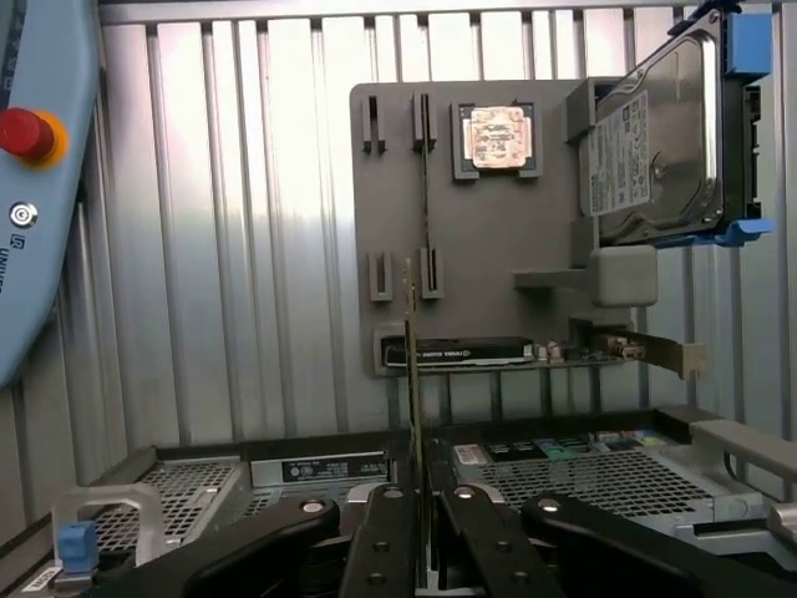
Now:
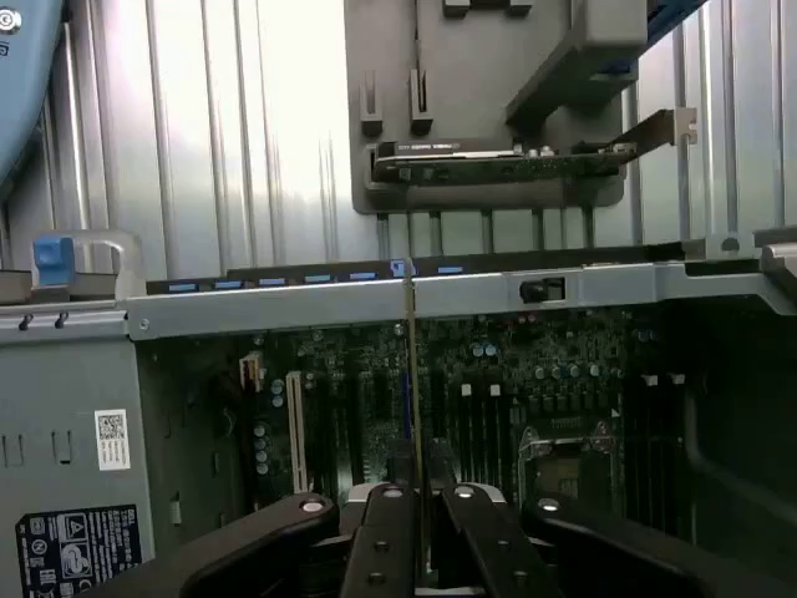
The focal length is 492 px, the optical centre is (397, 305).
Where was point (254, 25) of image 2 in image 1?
[264, 192]
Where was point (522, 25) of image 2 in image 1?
[531, 191]
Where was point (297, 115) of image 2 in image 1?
[306, 281]
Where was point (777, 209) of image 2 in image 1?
[783, 365]
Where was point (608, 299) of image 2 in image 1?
hidden
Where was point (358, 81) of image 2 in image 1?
[367, 250]
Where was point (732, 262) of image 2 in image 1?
[741, 521]
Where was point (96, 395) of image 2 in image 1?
out of view
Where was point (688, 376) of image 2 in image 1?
hidden
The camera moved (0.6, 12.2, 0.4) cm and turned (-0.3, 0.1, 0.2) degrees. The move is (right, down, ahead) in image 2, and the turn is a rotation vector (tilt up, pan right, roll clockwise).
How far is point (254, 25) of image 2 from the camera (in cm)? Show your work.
Same point in image 1: (264, 192)
Lens distortion: small
Without the rotation = (264, 192) rotated by (0.3, -0.1, -0.2) degrees = (263, 190)
Disparity in y = 190 − 25 = 165 px
Pixels from centre = 190 − 305 = -115 px
Depth = (focal length × move down − pixels from centre × move ahead) / disparity = (492 × 12.2 − (-115) × 0.4) / 165 = (6002.4 − (-46)) / 165 = 6048.4 / 165 = 36.7 cm
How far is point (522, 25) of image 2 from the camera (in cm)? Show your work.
Same point in image 1: (531, 191)
Lens distortion: small
Without the rotation = (531, 191) rotated by (0.3, -0.1, -0.2) degrees = (530, 188)
Disparity in y = 188 − 25 = 163 px
Pixels from centre = 188 − 305 = -117 px
Depth = (focal length × move down − pixels from centre × move ahead) / disparity = (492 × 12.2 − (-117) × 0.4) / 163 = (6002.4 − (-46.8)) / 163 = 6049.2 / 163 = 37.1 cm
